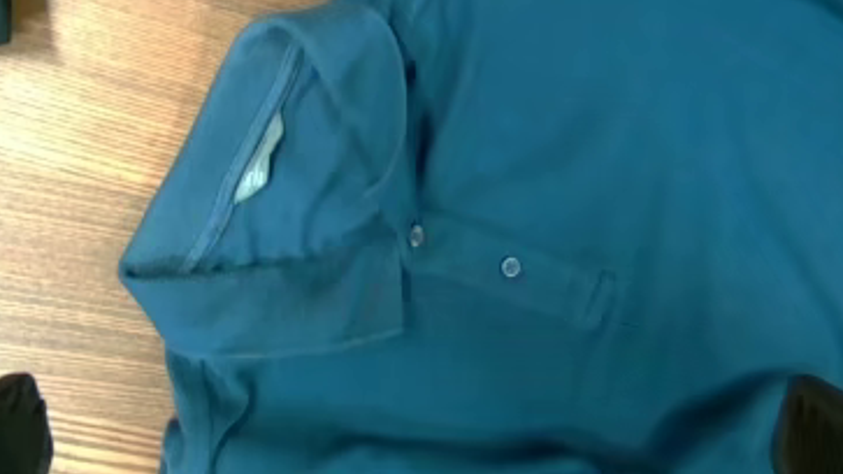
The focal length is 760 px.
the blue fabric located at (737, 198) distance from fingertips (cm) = 41.3
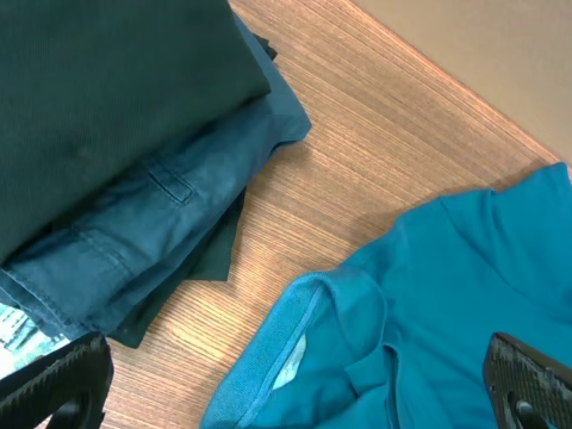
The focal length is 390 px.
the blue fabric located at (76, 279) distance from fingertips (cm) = 15.5
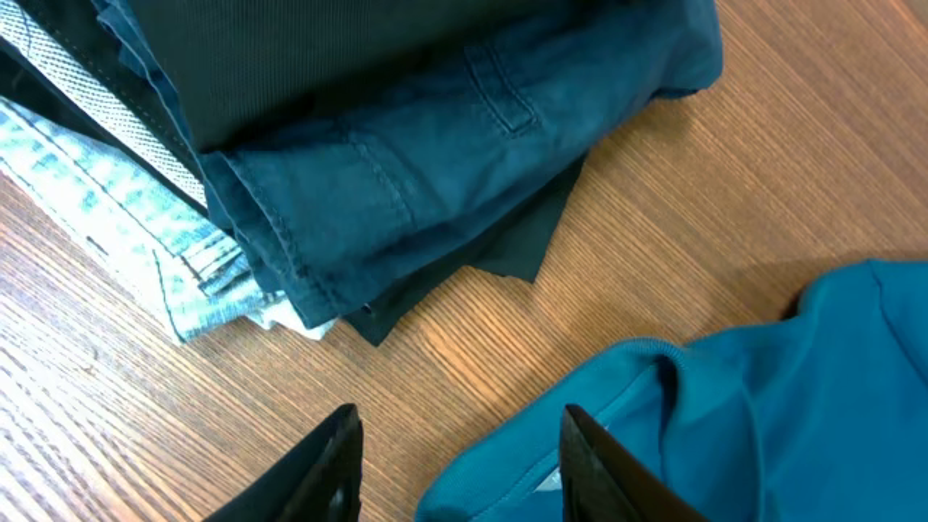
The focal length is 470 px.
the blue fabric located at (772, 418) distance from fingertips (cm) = 24.4
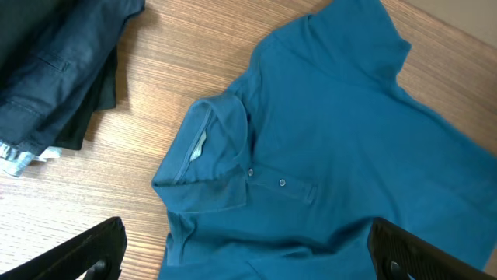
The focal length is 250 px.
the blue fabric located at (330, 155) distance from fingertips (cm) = 37.8
